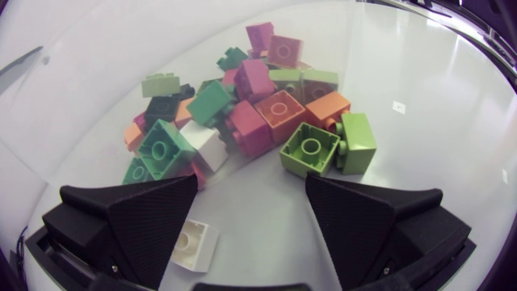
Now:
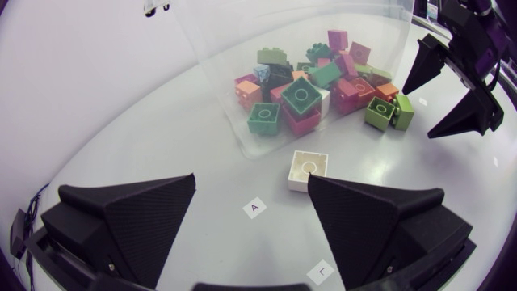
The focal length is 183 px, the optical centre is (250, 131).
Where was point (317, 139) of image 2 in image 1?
[204, 203]
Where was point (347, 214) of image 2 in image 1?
on the gripper
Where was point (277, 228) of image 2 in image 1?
out of view
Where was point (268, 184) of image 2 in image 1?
hidden
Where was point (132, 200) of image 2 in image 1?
on the gripper
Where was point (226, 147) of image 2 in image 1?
hidden
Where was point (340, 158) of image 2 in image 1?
[230, 237]
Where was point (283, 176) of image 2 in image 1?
hidden
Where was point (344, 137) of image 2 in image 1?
[245, 198]
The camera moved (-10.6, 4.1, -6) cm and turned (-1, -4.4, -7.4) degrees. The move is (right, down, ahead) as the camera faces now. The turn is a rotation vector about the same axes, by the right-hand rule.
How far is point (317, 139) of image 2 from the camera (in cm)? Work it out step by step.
Same point in image 1: (204, 203)
Lens distortion: too large to triangulate
Depth ≈ 19.6 cm
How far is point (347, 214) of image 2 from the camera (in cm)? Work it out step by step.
Same point in image 1: it moves with the camera, so can't triangulate
Depth ≈ 6.0 cm
